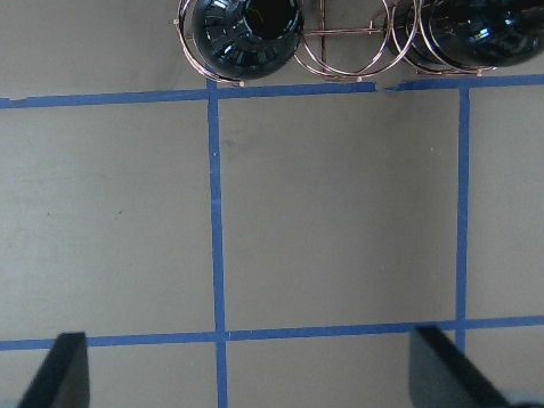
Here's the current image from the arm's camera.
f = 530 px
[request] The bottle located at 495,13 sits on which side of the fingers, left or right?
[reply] right
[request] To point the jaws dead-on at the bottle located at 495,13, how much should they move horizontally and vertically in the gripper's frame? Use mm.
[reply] right: 162 and up: 124
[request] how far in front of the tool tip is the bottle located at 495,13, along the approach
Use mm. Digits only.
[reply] 168
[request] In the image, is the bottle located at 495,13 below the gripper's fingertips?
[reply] no
